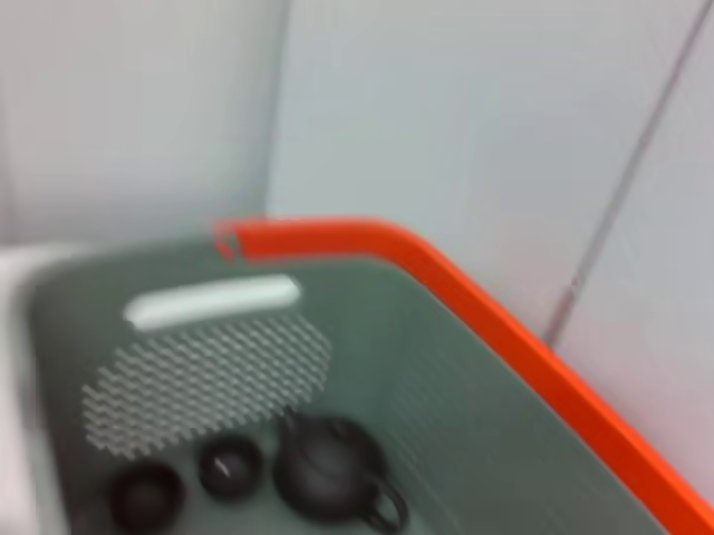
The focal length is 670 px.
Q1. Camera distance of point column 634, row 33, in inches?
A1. Around 14.8 in.

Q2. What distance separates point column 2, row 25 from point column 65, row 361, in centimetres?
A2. About 33.2 cm apart.

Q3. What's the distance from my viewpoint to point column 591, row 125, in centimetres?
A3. Roughly 40.7 cm.

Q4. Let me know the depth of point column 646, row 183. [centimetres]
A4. It's roughly 38.7 cm from the lens.

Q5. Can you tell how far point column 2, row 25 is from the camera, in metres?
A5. Roughly 0.556 m from the viewpoint.

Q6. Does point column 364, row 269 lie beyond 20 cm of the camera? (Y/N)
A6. Y

